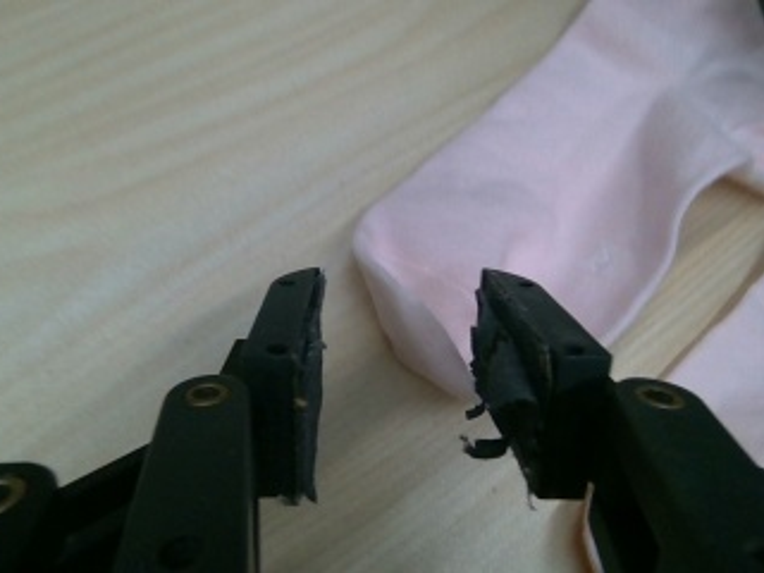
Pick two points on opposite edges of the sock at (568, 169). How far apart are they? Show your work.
Real span ≈ 7.5 cm
Edges: (509, 92), (656, 283)
Span in the image = √((656 - 509)² + (283 - 92)²) = 241 px
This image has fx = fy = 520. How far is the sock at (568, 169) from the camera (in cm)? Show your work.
Distance from the camera = focal length · real span / span in the image = 520 · 7.5 / 241 = 16.2 cm
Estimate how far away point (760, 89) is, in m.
0.17
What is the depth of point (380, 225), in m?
0.14
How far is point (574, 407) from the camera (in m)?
0.07
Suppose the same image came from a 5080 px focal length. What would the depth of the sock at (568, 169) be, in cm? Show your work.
Distance from the camera = focal length · real span / span in the image = 5080 · 7.5 / 241 = 158.1 cm
